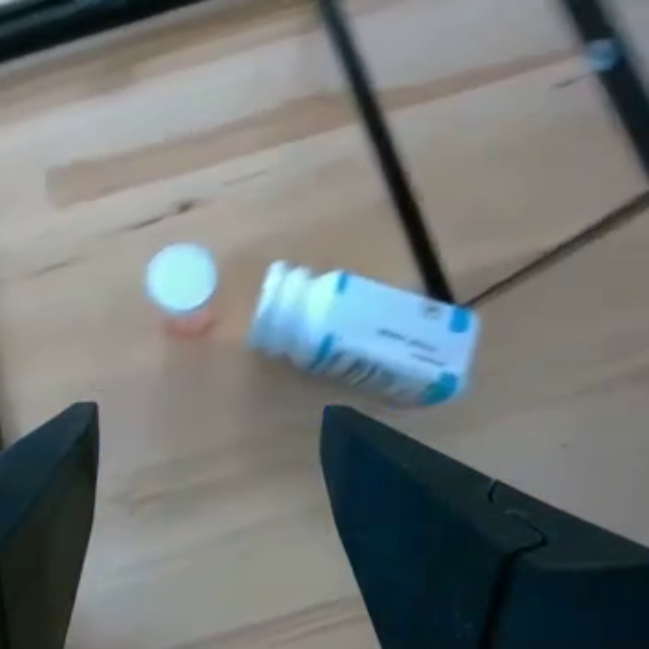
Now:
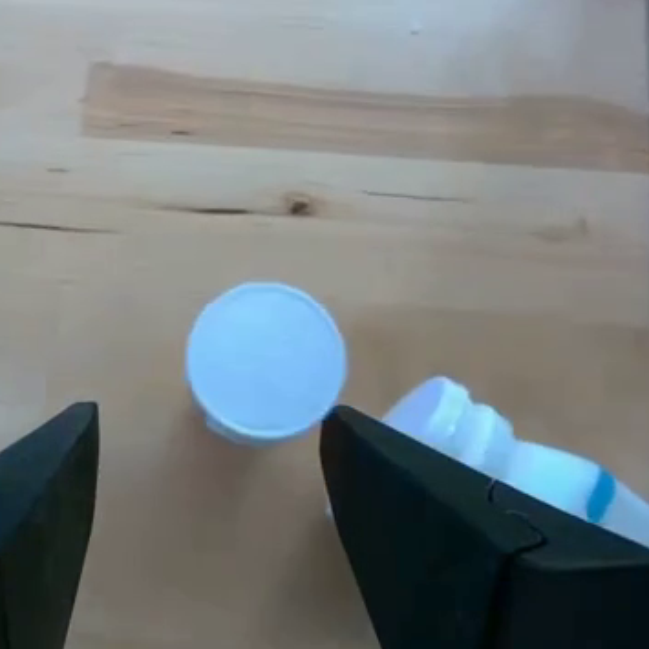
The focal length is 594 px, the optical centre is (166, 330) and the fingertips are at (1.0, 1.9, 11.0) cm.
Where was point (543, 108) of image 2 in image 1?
[297, 106]
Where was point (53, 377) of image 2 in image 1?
[90, 348]
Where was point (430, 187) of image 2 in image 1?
[252, 169]
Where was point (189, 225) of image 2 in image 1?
[131, 237]
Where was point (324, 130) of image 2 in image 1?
[185, 160]
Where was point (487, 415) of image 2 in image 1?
[297, 272]
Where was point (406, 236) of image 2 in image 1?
[247, 200]
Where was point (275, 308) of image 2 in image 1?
[179, 257]
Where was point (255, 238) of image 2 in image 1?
[167, 231]
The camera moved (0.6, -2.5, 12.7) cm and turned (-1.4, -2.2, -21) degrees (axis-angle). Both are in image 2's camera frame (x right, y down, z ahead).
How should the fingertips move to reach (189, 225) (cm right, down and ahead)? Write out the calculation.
Same point in image 1: (131, 237)
Lens distortion: small
Corrected for the turn = (131, 237) rotated by (1.4, 2.2, 21) degrees = (192, 220)
Shift in y = 220 - 225 = -5 px, too small to triangulate
Depth ≈ 16.7 cm
Right of the camera = (x - centre x) * depth / focal length = (189 - 166) * 16.7 / 594 = 0.6 cm
Down from the camera = (y - centre y) * depth / focal length = (225 - 330) * 16.7 / 594 = -3.0 cm
Offset = (right, down, depth) - fingertips = (0.6, -3.0, 16.7) - (1.0, 1.9, 11.0) = (-0.4, -4.9, 5.7) cm
Would the fingertips close on that exact spot? no
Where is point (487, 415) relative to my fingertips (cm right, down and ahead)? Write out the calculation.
Same point in image 1: (297, 272)
Lens distortion: small
Corrected for the turn = (297, 272) rotated by (1.4, 2.2, 21) degrees = (336, 313)
Shift in x = 336 - 487 = -151 px
Pixels from centre = 336 - 166 = 170 px
Depth = (focal length * move right - pixels from centre * move ahead) / shift = (594 * 0.6 - 170 * 12.7) / (-151) = (356.4 - 2159) / (-151) = -1802.6 / (-151) = 11.9 cm
Right of the camera = (x - centre x) * depth / focal length = (487 - 166) * 11.9 / 594 = 6.4 cm
Down from the camera = (y - centre y) * depth / focal length = (415 - 330) * 11.9 / 594 = 1.7 cm
Offset = (right, down, depth) - fingertips = (6.4, 1.7, 11.9) - (1.0, 1.9, 11.0) = (5.4, -0.2, 0.9) cm
Would the fingertips close on that exact spot? no
